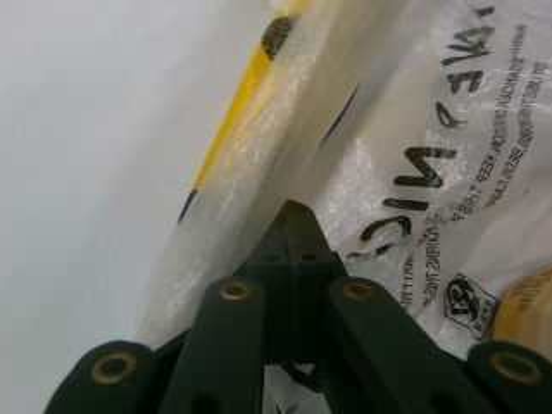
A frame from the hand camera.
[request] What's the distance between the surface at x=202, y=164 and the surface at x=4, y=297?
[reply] 71 mm
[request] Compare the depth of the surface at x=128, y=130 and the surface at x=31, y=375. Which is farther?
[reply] the surface at x=128, y=130
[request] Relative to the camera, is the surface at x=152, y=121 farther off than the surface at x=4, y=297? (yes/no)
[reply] yes
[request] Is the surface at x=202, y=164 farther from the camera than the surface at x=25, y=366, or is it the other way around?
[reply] the surface at x=202, y=164
